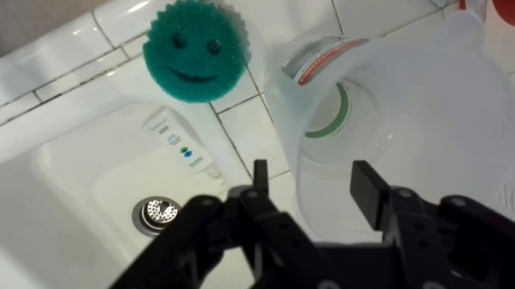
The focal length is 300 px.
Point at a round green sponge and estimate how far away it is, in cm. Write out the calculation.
Pixel: (194, 58)
Edge pixels: (143, 51), (249, 51)
Size in the image = 249 − 143 = 106 px
Physical size ≈ 11.0 cm
Distance = focal length × physical size / size in the image = 300 × 11.0 / 106 = 31.1 cm
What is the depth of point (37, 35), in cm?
112.7
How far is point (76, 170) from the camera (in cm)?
56.3
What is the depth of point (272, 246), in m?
0.088
